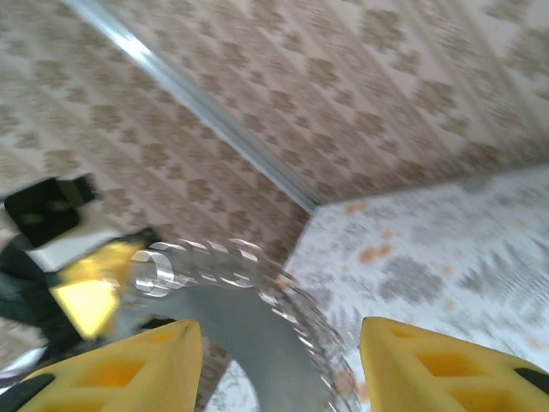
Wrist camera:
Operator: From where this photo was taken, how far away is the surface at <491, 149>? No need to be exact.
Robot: about 55 cm
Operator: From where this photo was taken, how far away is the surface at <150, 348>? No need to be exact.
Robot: about 7 cm
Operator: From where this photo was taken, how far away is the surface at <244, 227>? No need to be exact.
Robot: about 91 cm
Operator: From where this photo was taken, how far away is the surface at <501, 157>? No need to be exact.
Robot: about 55 cm
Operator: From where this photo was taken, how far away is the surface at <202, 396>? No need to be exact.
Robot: about 81 cm
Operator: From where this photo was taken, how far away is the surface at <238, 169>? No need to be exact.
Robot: about 92 cm
